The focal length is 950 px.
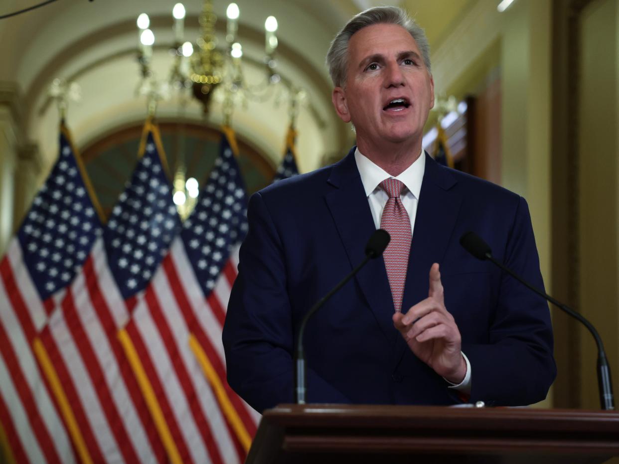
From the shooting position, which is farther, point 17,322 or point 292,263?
point 17,322

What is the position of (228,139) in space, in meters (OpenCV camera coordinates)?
(-0.62, -0.71, 7.24)

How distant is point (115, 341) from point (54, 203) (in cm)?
143

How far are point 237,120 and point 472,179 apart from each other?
483 inches

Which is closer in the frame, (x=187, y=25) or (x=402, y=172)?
(x=402, y=172)

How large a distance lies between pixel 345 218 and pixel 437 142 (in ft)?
14.8

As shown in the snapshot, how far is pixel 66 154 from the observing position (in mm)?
7176

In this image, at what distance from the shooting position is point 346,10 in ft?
28.3

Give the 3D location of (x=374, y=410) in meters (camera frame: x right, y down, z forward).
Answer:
(0.09, 0.25, 1.33)

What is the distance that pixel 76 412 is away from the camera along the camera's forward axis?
237 inches

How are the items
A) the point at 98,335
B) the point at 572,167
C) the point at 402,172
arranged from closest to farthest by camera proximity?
the point at 402,172
the point at 572,167
the point at 98,335

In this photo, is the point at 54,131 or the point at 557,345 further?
the point at 54,131

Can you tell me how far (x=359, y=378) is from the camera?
1989 millimetres

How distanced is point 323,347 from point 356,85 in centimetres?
64

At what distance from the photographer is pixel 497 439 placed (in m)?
1.38

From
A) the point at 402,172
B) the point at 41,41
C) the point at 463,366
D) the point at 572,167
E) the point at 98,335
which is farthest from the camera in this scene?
the point at 41,41

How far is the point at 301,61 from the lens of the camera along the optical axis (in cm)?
1060

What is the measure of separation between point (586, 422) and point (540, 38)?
3.85m

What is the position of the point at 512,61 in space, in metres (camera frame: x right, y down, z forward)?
(1.13, -0.95, 5.29)

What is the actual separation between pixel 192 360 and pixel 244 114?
843 centimetres

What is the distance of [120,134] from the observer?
47.1 feet

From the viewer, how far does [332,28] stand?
927 centimetres

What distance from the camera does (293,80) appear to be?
11.3m
